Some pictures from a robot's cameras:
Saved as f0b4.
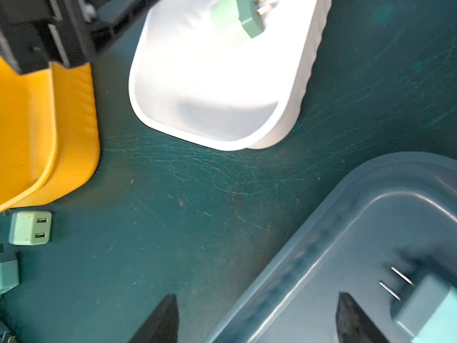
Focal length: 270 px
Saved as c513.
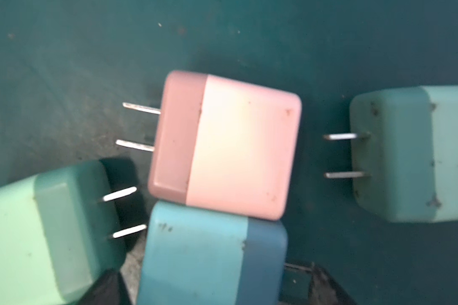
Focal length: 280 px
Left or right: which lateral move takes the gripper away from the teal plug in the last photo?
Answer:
left
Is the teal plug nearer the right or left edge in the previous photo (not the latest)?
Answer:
right
